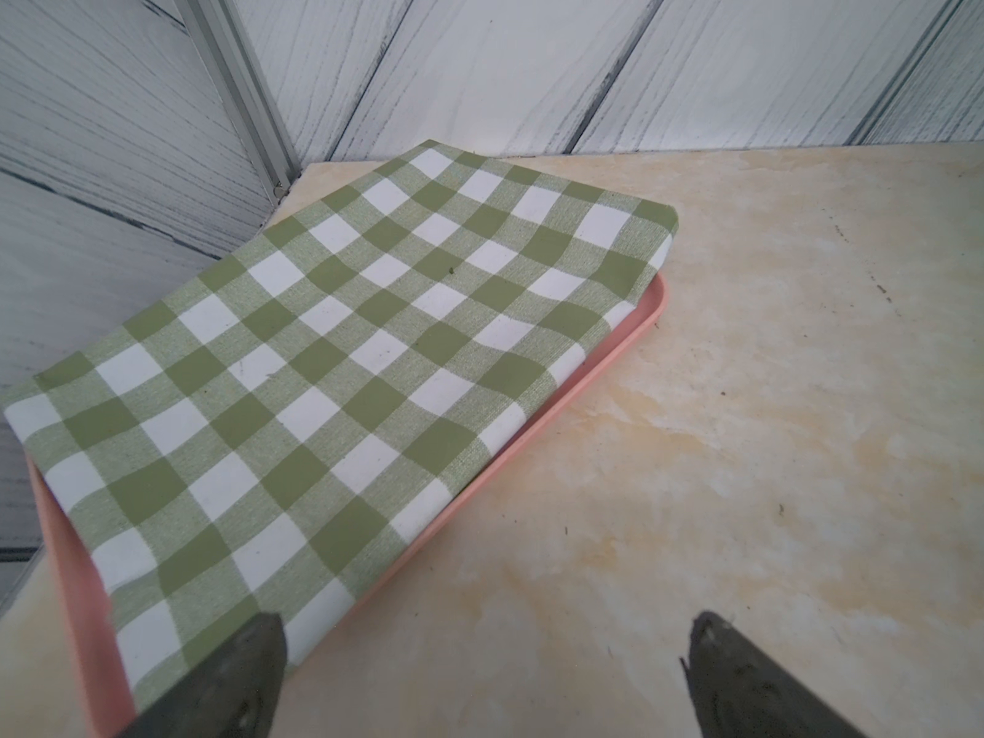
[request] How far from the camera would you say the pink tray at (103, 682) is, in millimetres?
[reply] Roughly 137 mm.
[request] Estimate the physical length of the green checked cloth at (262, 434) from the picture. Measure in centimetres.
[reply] 31.9 cm end to end.
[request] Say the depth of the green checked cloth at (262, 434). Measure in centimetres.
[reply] It's roughly 18.8 cm from the lens.
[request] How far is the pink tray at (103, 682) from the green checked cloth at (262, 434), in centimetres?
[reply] Roughly 9.3 cm.
